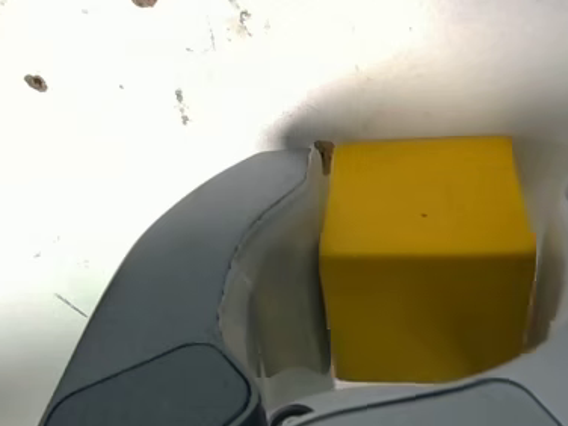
Estimate the camera's range to the surface at (444,227).
Options: 4.2 centimeters | 11.2 centimeters | 18.2 centimeters | 6.8 centimeters
-> 11.2 centimeters
Figure out whether the surface at (76,301) or the surface at (88,24) is nearer the camera.
Options: the surface at (76,301) | the surface at (88,24)
-> the surface at (88,24)
Tell me the distance from the viewpoint to the surface at (508,198).
Options: 11.5 centimeters | 2.1 centimeters | 6.6 centimeters | 3.8 centimeters
-> 11.5 centimeters
Has the surface at (398,2) got more than 21 centimeters of space between it and the camera?
Options: No | Yes
-> No
From where the camera sits, does the surface at (367,423) lie nearer than the surface at (381,296)?
Options: No | Yes
-> Yes
